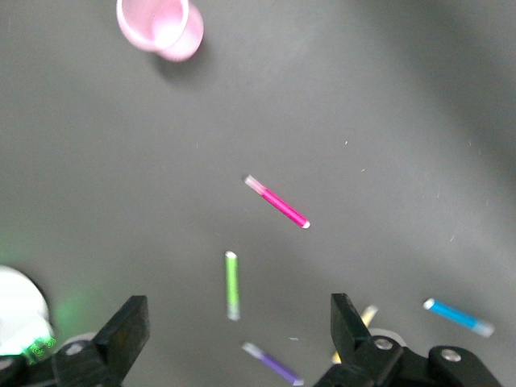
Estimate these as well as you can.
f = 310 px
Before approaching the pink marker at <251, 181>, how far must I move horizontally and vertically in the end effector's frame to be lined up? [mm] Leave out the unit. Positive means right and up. -5, 55
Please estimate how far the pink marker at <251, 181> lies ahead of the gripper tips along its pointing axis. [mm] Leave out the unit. 374
